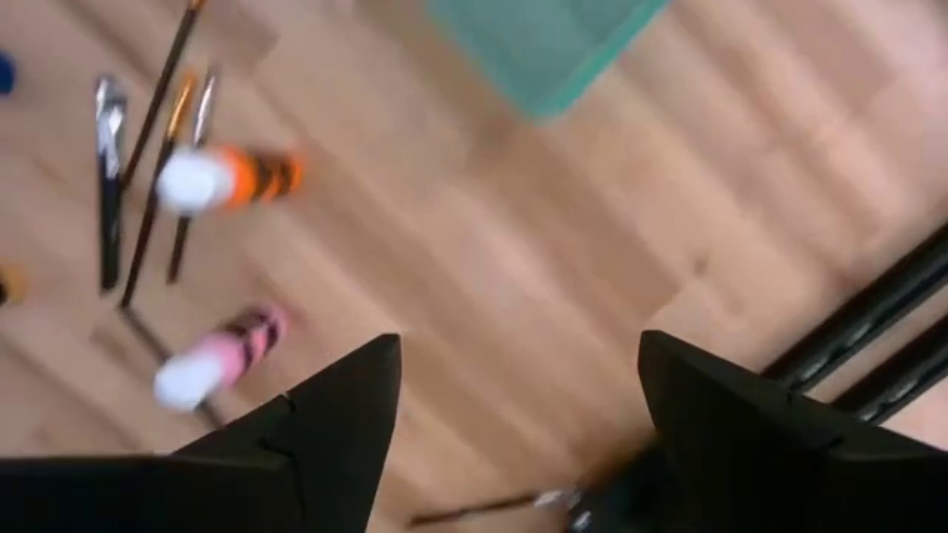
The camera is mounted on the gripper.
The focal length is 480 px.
Is the pink bottle too wide to grasp if the fingers open to 10 mm? Reply YES or NO. YES.
Tell me whether the pink bottle needs to go down or up in the image to reach the white cap seen at (196,179). Up.
If we moved the pink bottle instead of the camera, which way sideways would it need to go to be horizontally centred in the photo? Right.
